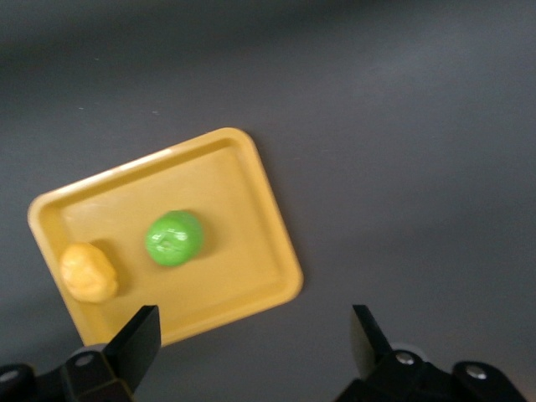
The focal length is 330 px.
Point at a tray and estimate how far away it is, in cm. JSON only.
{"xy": [244, 272], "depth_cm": 49.6}
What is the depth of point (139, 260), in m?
0.489
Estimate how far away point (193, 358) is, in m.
0.511
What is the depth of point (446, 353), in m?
0.523
